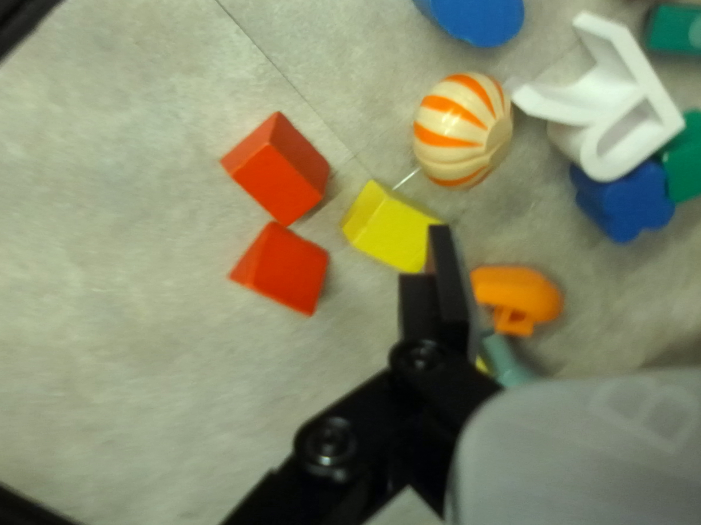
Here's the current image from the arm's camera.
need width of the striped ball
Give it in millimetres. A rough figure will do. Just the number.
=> 47
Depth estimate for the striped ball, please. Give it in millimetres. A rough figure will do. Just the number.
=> 275
